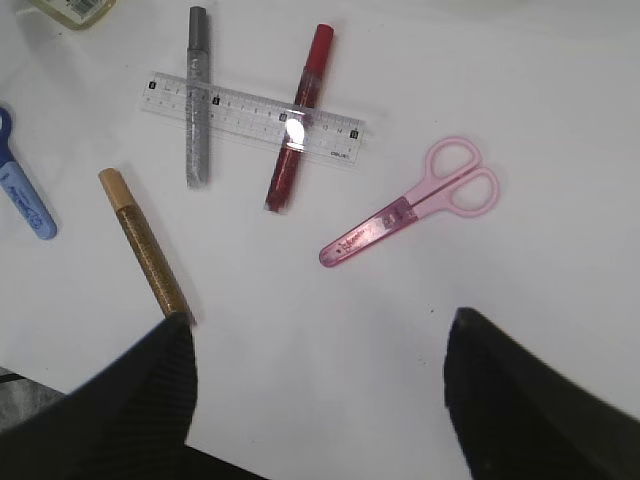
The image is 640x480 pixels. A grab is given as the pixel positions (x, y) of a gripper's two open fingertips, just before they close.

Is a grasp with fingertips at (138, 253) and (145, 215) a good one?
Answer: No

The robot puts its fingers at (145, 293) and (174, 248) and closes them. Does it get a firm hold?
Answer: Yes

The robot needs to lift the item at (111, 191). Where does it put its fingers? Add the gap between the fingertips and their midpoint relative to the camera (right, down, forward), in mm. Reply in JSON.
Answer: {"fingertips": [[124, 253], [165, 227]], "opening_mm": 36, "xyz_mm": [-127, 14, 353]}

